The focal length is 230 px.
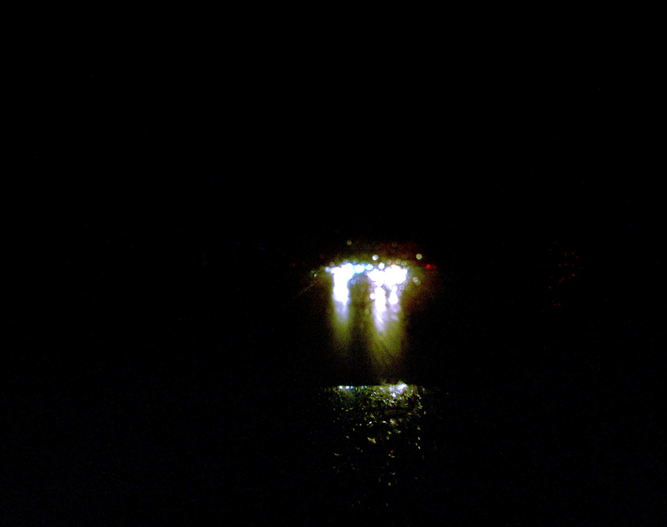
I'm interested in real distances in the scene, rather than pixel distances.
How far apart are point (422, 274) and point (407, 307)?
21.3 m

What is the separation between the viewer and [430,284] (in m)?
21.8

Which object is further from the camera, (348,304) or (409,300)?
(409,300)

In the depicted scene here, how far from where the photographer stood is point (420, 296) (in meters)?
12.9

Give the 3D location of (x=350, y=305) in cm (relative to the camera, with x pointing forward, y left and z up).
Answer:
(957, -65, -159)

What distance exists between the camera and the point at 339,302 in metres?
10.4

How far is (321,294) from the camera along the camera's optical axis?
13396mm

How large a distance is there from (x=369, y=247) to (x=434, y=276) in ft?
82.1

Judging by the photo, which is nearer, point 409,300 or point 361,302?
point 361,302

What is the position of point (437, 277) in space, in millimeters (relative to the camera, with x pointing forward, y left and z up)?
(24236, -10645, -1160)

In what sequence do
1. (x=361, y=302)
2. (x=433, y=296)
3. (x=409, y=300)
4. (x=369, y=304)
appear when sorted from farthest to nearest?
(x=433, y=296), (x=409, y=300), (x=361, y=302), (x=369, y=304)

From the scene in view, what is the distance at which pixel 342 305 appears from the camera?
955 centimetres

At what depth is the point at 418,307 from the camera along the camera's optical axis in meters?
9.37

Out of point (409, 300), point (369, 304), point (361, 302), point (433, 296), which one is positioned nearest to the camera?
point (369, 304)

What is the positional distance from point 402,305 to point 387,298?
6.16ft

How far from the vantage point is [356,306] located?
30.8ft

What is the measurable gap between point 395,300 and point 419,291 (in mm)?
4762

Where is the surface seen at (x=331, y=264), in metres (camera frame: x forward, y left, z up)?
(79.00, 1.11, 0.70)

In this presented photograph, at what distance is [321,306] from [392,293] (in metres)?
6.24

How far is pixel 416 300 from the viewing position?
11130 millimetres

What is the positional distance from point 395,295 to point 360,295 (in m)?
2.03

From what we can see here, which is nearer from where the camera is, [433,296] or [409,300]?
[409,300]

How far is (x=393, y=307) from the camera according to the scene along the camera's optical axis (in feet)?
30.2
